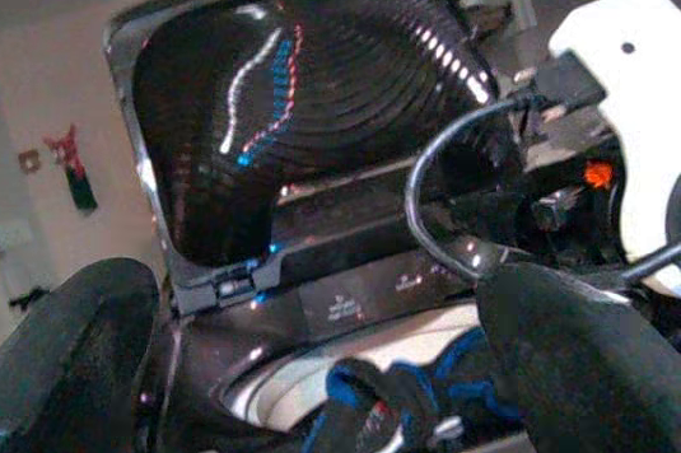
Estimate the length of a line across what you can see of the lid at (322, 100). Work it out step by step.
Physical span ≈ 42.9 cm
Opposite edges: (139, 173), (470, 42)
Span in pixels = √((470 - 139)² + (173 - 42)²) = 356 px
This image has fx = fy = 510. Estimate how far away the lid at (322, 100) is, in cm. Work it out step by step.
Depth = focal length × physical span / span in pixels = 510 × 42.9 / 356 = 61.5 cm
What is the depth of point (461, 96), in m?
0.60
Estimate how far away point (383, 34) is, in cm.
60.3
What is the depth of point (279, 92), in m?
0.58
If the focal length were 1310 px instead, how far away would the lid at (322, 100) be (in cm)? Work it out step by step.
Depth = focal length × physical span / span in pixels = 1310 × 42.9 / 356 = 157.9 cm
